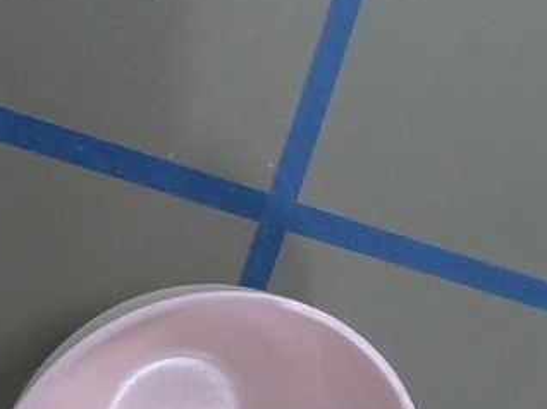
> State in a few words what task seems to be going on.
Possibly handling a pink bowl
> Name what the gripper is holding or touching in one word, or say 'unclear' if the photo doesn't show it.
Unclear
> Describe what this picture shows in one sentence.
A pink bowl, partly cut off by the bottom edge, is seen over a grey surface marked with two crossing strips of blue tape.
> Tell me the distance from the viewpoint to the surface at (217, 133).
252 mm
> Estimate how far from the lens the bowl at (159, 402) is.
246 mm
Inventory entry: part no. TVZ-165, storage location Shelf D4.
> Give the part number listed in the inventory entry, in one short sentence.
The part number is TVZ-165.
